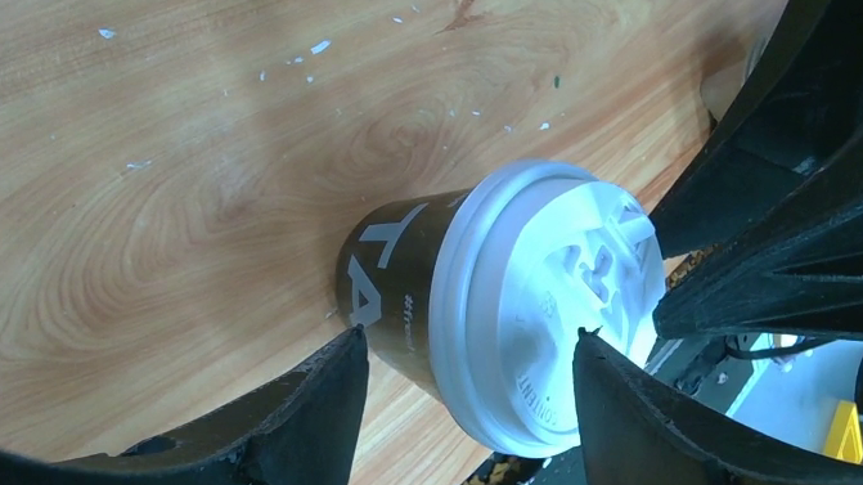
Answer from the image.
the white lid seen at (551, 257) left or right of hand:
right
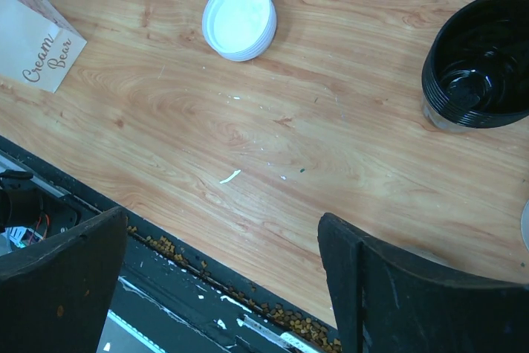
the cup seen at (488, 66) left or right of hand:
right
